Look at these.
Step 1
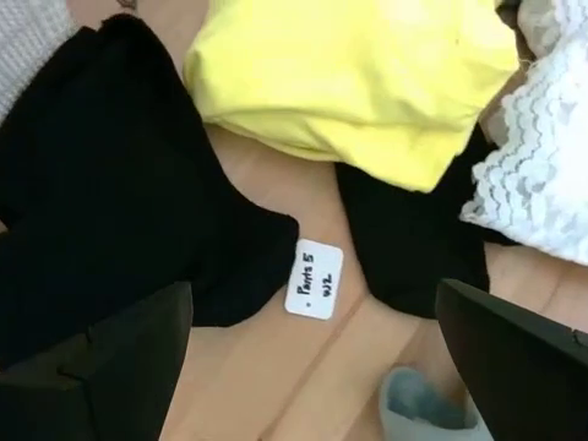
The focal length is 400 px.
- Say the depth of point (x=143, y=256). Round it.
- 9in
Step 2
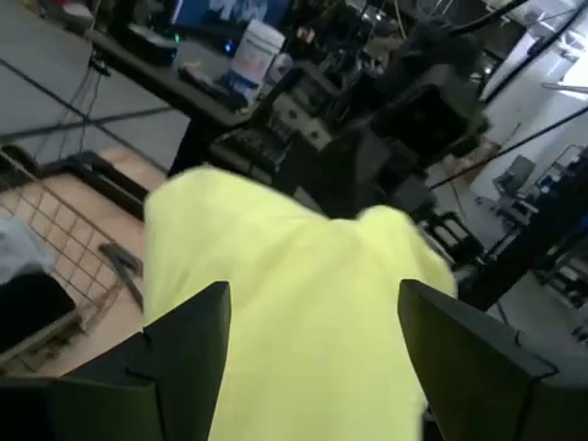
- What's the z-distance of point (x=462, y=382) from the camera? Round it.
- 3in
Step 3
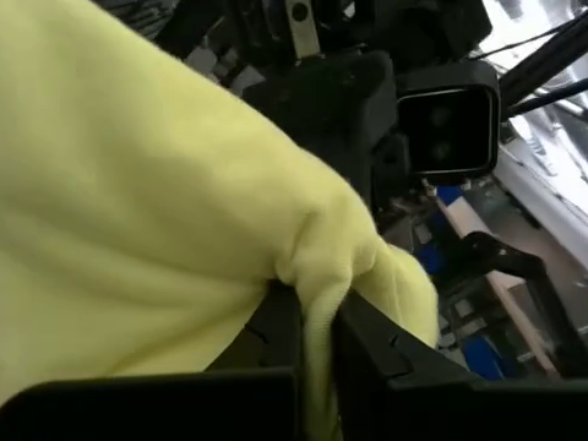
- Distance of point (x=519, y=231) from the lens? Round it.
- 206in
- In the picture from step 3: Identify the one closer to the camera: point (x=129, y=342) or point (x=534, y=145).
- Point (x=129, y=342)
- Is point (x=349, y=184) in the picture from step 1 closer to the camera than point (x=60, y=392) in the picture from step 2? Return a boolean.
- False
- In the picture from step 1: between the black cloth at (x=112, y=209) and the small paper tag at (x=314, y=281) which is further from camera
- The small paper tag
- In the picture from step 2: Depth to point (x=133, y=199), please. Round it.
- 30in
